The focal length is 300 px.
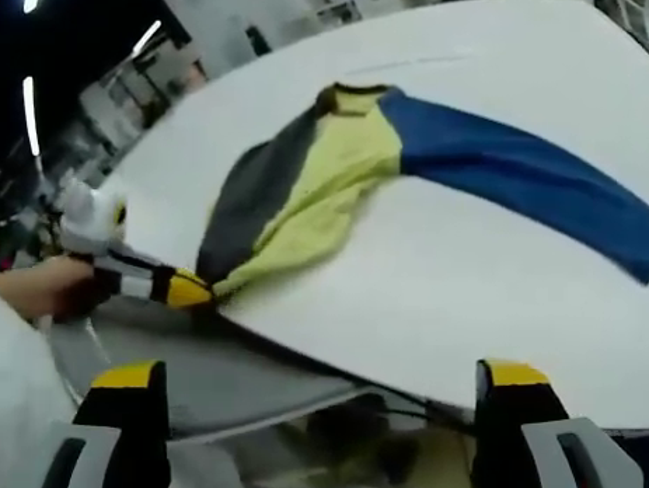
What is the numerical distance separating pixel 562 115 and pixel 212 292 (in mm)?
484

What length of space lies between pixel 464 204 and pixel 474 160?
0.056m

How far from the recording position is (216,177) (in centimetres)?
56.5

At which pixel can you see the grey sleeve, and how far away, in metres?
(251,185), 0.417 metres

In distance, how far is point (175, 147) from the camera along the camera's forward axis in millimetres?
919

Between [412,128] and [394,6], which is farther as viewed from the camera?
[394,6]

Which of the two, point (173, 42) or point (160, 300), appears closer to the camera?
point (160, 300)

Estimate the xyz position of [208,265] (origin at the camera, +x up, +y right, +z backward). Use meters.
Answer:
(-0.028, -0.145, -0.352)

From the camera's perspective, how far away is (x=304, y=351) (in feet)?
0.831

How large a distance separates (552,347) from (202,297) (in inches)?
12.79

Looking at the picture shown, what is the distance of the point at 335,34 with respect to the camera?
38.45 inches

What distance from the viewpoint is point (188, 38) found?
261.2 centimetres

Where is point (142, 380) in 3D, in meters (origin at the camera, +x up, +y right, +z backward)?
(-0.048, -0.063, -0.082)

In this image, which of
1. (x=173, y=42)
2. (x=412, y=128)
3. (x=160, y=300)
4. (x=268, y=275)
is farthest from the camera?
(x=173, y=42)

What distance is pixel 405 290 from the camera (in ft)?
0.806

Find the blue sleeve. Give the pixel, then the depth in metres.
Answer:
[526,177], 0.242 metres

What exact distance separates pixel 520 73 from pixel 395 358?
466mm

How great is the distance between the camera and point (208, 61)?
2.743 m

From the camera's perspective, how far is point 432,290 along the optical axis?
234 millimetres
